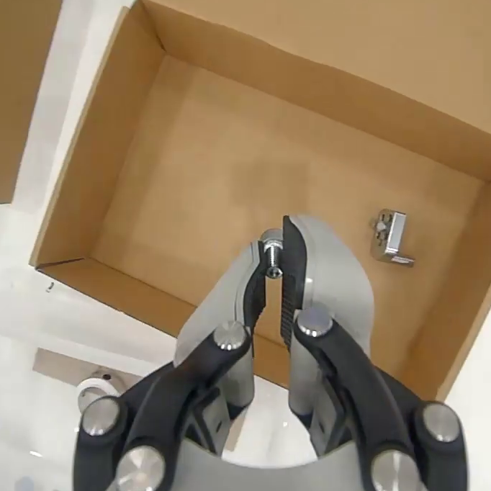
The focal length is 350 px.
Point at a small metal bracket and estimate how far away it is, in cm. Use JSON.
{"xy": [392, 239], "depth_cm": 27.4}
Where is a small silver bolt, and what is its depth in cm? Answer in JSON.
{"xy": [269, 250], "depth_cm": 12.5}
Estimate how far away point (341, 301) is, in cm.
10.3
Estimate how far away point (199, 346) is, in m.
0.09
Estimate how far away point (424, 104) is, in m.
0.23
